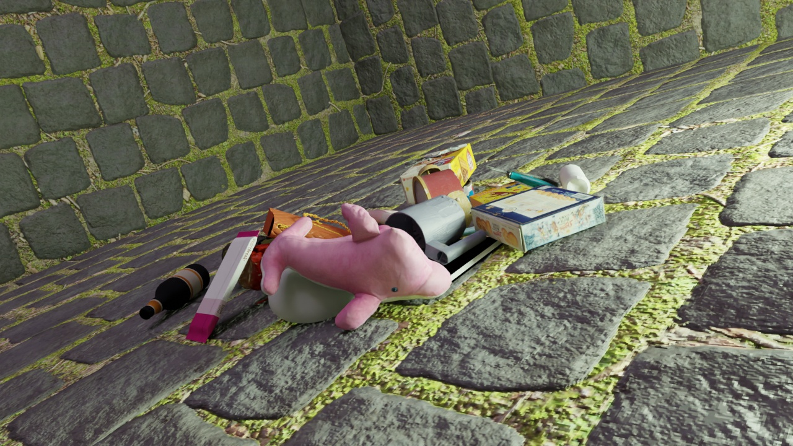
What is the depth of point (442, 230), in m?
0.823
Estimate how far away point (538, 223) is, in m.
0.842
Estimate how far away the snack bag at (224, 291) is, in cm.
91.6
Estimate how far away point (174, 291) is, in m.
1.069
